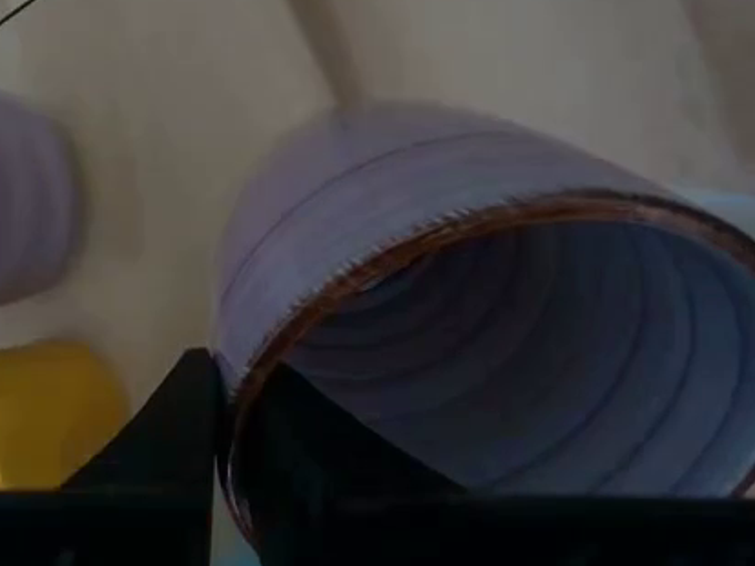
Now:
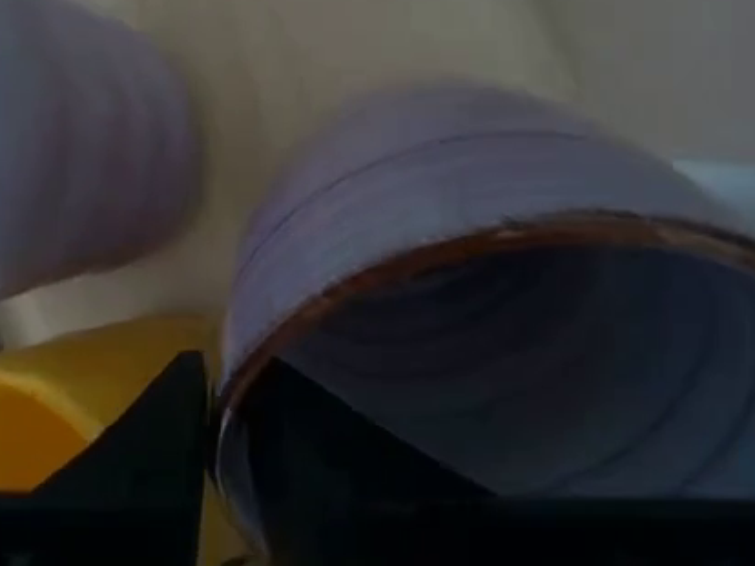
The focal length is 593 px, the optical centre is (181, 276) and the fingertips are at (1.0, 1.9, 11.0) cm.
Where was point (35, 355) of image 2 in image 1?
out of view
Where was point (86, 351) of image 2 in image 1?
out of view
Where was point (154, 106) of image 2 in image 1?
[40, 167]
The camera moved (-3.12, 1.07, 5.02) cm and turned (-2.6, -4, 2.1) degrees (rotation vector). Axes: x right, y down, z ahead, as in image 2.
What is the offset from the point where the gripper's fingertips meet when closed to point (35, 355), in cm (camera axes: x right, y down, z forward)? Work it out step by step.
In image 1: out of view, so can't triangulate
Depth by eye ≈ 13.4 cm
Right of the camera = (x - centre x) × depth / focal length = (35 - 181) × 13.4 / 593 = -3.3 cm
Down from the camera = (y - centre y) × depth / focal length = (355 - 276) × 13.4 / 593 = 1.8 cm
From the fingertips = (right, down, depth) - fingertips = (-3.3, 1.8, 13.4) - (1.0, 1.9, 11.0) = (-4.3, -0.1, 2.4) cm
Between the fingers? no
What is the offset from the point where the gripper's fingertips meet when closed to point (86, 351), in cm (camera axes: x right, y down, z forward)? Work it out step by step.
In image 1: out of view, so can't triangulate
Depth by eye ≈ 14.1 cm
Right of the camera = (x - centre x) × depth / focal length = (86 - 181) × 14.1 / 593 = -2.3 cm
Down from the camera = (y - centre y) × depth / focal length = (351 - 276) × 14.1 / 593 = 1.8 cm
From the fingertips = (right, down, depth) - fingertips = (-2.3, 1.8, 14.1) - (1.0, 1.9, 11.0) = (-3.3, -0.1, 3.1) cm
Between the fingers? no
